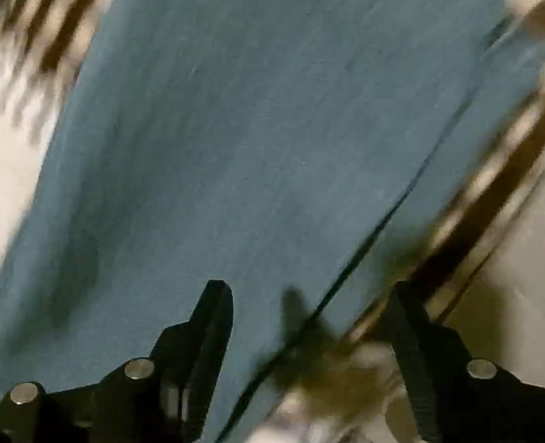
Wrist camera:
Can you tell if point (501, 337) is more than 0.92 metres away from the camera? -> No
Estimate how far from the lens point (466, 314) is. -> I'd say 0.570 metres.
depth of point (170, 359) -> The depth is 0.088 metres.
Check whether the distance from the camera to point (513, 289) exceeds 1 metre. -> No
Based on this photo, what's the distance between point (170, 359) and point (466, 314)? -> About 0.595 metres.
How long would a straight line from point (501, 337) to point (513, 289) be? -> Around 0.082 metres, point to point.
